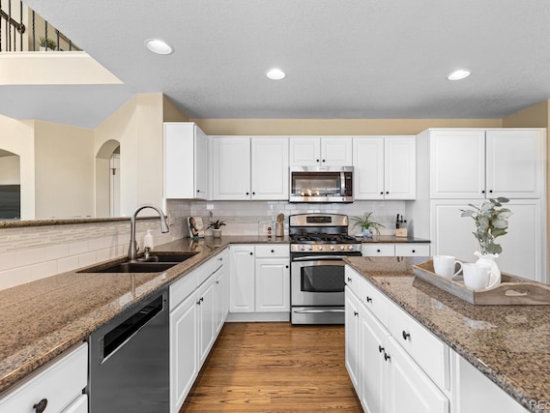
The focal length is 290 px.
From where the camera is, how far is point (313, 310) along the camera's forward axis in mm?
3064

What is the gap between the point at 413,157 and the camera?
346 centimetres

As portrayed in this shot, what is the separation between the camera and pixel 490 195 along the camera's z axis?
10.3 ft

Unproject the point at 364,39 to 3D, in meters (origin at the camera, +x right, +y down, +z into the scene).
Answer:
(0.64, -1.18, 1.99)

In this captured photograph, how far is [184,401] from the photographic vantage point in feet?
6.14

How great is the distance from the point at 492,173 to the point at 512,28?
5.66 feet

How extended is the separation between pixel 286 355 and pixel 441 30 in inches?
108

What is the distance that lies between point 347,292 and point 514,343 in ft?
4.30

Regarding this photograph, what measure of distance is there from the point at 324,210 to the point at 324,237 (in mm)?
466

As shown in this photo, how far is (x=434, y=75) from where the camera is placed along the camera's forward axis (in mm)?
2546

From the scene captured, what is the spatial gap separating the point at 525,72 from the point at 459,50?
2.89 feet

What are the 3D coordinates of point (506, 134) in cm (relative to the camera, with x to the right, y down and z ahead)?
(258, -80, 311)

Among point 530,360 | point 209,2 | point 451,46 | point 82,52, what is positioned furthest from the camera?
point 82,52

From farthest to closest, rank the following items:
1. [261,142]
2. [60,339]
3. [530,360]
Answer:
1. [261,142]
2. [60,339]
3. [530,360]

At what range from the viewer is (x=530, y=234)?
3.07 meters

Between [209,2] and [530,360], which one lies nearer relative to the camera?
[530,360]

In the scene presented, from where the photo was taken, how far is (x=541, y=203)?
3077mm

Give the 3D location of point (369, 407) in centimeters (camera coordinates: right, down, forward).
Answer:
(50, 106, 149)

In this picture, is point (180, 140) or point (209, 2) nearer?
point (209, 2)

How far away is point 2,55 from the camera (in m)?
2.89

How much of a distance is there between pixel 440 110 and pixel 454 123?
1.59 ft

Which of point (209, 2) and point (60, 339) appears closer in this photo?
point (60, 339)

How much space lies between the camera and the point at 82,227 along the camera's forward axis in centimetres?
182
